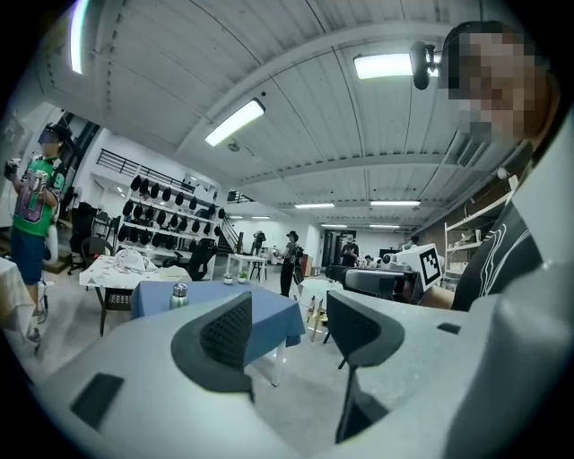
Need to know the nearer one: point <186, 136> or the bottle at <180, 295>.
The bottle at <180, 295>.
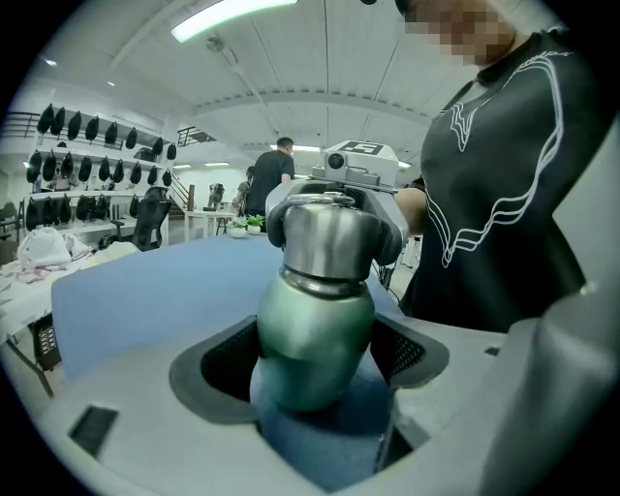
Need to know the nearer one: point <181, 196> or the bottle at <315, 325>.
The bottle at <315, 325>.
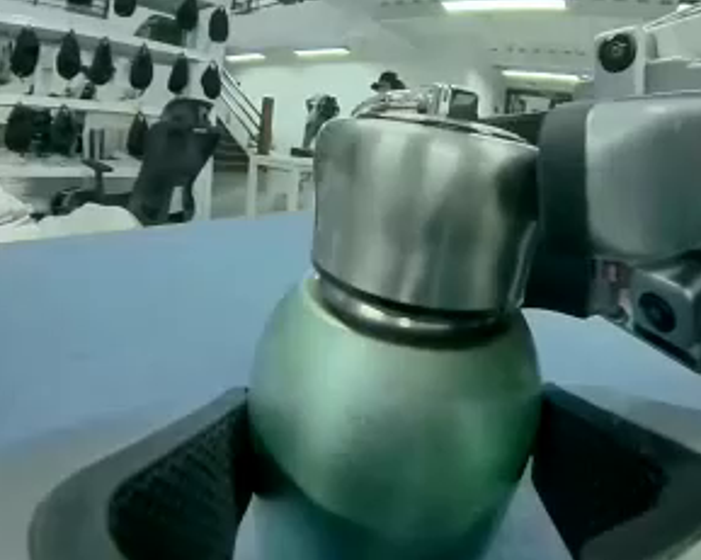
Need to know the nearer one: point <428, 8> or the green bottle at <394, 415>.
The green bottle at <394, 415>.
